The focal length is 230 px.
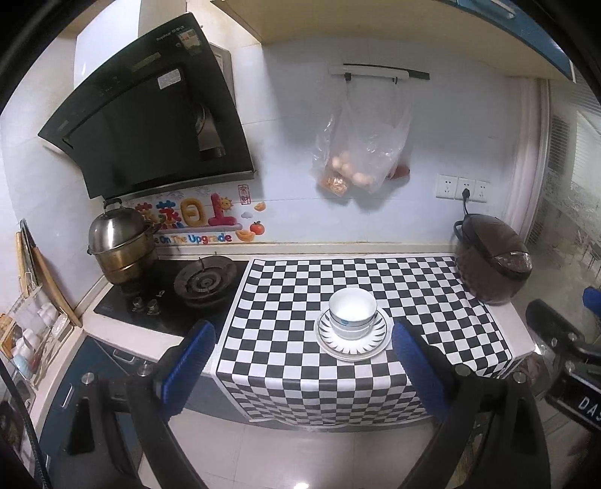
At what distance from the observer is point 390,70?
0.521 m

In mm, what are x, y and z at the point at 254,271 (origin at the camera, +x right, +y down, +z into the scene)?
(-173, 64, 884)

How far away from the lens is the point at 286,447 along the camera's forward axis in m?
0.884

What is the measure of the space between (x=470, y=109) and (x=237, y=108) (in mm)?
841

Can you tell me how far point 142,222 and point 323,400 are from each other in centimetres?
88.5

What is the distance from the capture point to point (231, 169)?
718 millimetres

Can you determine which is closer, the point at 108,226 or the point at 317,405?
the point at 317,405

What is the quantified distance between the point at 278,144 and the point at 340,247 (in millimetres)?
466

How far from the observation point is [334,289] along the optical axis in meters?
0.773

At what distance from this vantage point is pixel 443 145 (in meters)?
0.653

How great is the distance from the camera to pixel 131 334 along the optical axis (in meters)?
0.628

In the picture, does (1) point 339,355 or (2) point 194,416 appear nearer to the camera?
(1) point 339,355

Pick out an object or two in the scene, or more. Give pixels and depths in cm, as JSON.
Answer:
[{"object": "checkered cloth", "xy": [360, 371], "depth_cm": 51.4}, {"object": "black range hood", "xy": [150, 124], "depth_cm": 49.9}, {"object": "leaf-patterned plate", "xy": [352, 342], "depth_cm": 55.8}]

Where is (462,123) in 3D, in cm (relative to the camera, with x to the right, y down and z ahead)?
(59.2, -47.4, 58.9)

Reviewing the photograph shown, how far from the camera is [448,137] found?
2.078 ft

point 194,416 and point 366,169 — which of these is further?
point 194,416

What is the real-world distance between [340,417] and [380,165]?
2.649 ft

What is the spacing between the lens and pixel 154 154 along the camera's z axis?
574 mm
